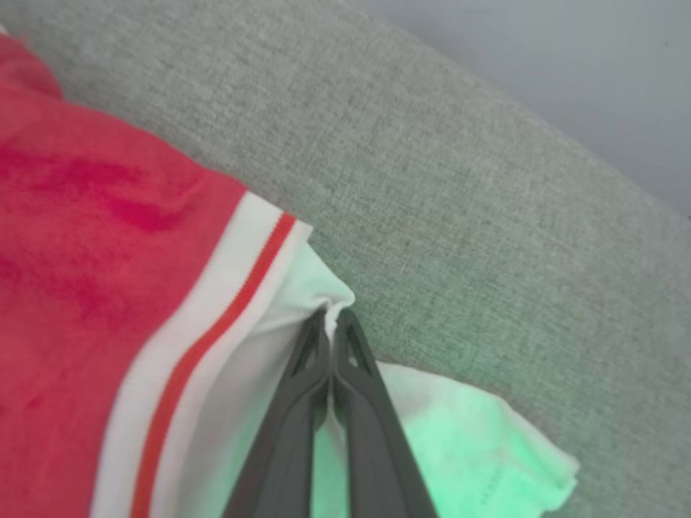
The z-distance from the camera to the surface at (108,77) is 0.10 m.
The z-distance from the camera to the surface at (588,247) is 0.13 m.
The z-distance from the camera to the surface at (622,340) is 0.13 m.
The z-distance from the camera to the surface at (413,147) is 0.12 m.
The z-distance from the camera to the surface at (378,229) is 0.11 m.
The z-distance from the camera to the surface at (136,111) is 0.10 m.
